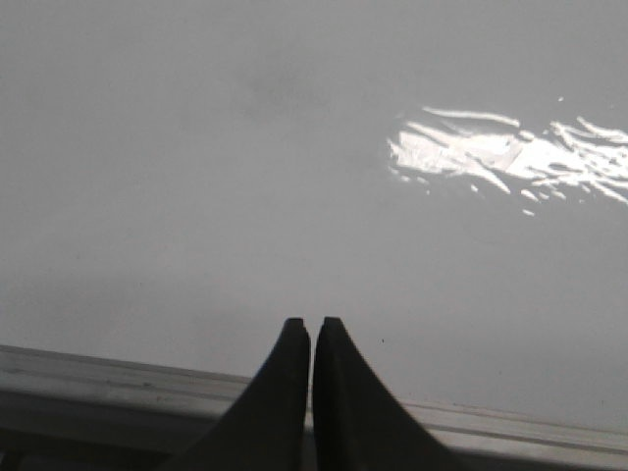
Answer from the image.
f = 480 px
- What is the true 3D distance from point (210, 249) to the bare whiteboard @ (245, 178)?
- 4.0 cm
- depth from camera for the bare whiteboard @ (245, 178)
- 24.2 cm
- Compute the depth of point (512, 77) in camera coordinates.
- 25.4 cm
